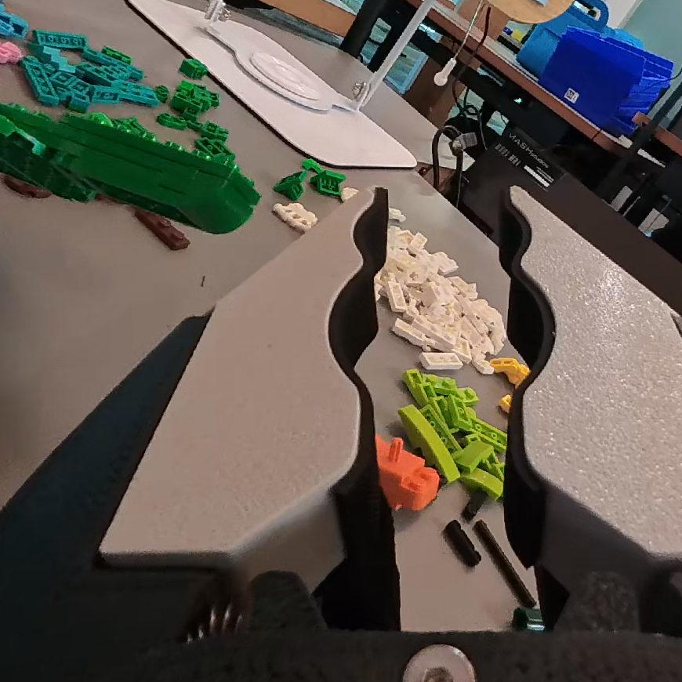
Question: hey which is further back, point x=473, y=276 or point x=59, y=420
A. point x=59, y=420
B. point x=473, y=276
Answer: B. point x=473, y=276

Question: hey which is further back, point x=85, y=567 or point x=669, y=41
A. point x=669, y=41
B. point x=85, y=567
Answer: A. point x=669, y=41

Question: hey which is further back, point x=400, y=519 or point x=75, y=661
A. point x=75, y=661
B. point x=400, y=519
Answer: B. point x=400, y=519

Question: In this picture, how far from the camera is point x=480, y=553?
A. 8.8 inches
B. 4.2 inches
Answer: A. 8.8 inches

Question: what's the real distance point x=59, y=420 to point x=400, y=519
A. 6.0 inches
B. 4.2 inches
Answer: B. 4.2 inches

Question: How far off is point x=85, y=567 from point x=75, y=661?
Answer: 0.4 inches

